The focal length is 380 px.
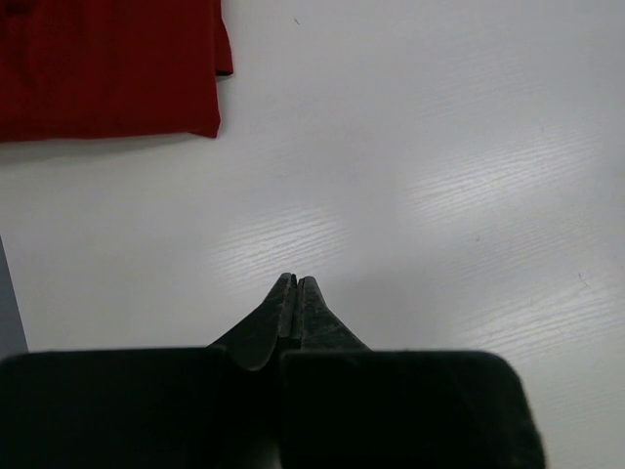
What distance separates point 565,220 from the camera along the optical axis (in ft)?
0.965

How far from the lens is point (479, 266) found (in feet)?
0.962

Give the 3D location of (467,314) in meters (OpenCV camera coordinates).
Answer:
(0.116, 0.057, 0.291)

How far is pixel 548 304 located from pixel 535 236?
5.2cm

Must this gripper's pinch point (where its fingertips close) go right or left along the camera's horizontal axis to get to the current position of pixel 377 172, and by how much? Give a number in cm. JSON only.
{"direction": "right", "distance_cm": 5.5}

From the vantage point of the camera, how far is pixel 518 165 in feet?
0.980

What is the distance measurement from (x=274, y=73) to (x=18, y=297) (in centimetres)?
27.3

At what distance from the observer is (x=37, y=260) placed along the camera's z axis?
0.303 meters

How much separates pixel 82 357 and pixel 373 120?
11.74 inches

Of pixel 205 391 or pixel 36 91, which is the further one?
pixel 36 91

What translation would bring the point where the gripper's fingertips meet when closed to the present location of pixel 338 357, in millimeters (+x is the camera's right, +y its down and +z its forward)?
(8, -6, -115)

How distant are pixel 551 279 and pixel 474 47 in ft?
0.639

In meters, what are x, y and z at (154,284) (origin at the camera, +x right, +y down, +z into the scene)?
(-0.126, 0.035, 0.299)

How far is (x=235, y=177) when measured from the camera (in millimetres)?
304

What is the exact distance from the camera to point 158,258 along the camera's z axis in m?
0.301

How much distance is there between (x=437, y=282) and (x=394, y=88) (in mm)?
158

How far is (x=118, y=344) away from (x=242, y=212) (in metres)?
0.142

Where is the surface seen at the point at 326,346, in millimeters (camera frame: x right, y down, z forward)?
(2, 22, 79)

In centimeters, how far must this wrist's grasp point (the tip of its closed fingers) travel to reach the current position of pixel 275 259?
15.1

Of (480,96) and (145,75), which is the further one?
(480,96)

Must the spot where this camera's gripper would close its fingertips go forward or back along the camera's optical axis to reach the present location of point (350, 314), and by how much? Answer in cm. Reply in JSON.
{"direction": "forward", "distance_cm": 14.4}

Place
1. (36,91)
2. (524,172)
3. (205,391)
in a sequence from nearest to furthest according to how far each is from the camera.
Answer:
(205,391) → (36,91) → (524,172)

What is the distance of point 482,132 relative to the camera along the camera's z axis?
30.1cm

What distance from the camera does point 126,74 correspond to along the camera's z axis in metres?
0.263

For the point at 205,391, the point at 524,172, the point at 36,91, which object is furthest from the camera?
the point at 524,172

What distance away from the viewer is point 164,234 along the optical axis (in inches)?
11.89

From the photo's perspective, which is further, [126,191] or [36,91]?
[126,191]
